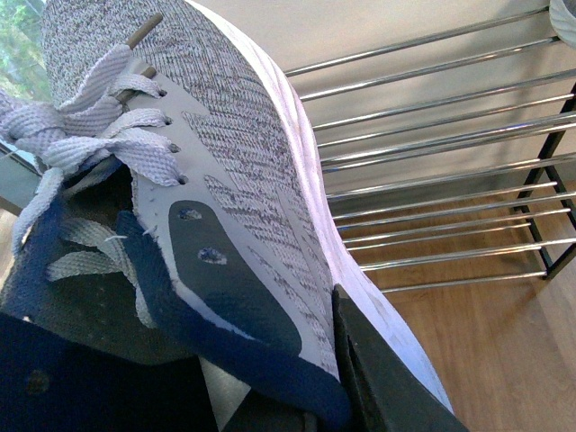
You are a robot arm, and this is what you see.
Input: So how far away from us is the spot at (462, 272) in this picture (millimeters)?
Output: ~713 mm
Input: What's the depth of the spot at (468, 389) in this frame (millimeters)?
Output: ~610 mm
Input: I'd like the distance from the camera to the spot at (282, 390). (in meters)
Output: ~0.061 m
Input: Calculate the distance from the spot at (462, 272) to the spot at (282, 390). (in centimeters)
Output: ~74.3 cm
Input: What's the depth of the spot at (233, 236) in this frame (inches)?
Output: ~2.9 in
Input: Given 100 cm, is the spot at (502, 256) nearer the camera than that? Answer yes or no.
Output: yes
